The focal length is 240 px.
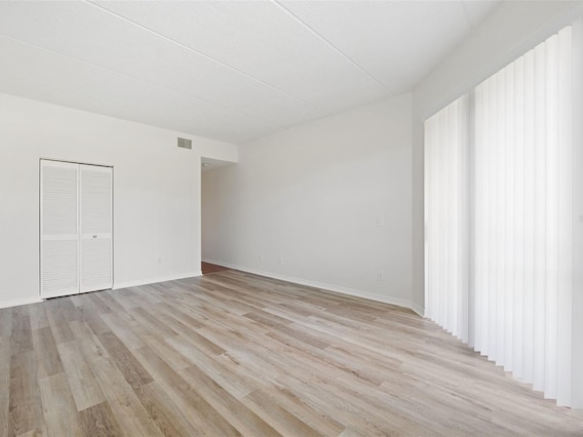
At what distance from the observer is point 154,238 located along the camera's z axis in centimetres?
476

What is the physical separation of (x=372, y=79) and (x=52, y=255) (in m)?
5.23

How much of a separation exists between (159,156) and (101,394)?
4.19 m

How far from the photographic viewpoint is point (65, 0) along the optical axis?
184cm

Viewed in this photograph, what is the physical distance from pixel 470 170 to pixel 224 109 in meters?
3.46

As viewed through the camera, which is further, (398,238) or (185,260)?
(185,260)

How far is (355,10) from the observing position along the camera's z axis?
78.7 inches

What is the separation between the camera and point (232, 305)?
3459mm

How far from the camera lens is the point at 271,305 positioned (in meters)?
3.48

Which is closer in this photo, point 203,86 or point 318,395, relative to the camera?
point 318,395

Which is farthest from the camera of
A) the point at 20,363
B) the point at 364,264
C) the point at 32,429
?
the point at 364,264

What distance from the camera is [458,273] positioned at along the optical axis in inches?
101

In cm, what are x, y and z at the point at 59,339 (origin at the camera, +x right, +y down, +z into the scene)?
(-234, 121, 241)

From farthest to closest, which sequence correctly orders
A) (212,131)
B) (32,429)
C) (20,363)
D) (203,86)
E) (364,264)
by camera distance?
(212,131)
(364,264)
(203,86)
(20,363)
(32,429)

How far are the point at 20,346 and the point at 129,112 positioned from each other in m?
3.42

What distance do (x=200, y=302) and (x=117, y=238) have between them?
82.3 inches

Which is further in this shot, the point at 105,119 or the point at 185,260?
the point at 185,260

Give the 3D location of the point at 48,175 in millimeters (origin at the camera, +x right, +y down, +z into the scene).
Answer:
(-3685, -645, 3642)

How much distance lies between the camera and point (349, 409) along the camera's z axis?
1.53m

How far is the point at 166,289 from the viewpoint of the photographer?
4222 millimetres

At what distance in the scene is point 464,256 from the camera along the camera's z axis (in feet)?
8.19

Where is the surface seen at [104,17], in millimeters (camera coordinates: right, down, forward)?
(-1576, -1685, 2027)

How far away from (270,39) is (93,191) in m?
3.78
